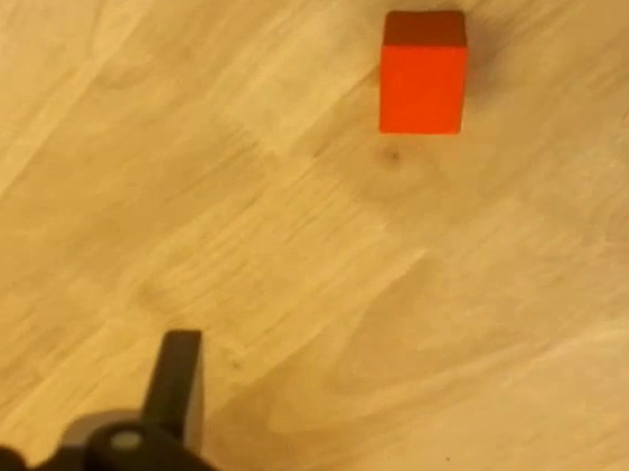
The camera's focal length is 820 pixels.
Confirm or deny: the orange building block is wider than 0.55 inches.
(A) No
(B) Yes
B
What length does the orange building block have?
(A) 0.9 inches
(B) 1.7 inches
B
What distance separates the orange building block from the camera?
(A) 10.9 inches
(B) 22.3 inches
A
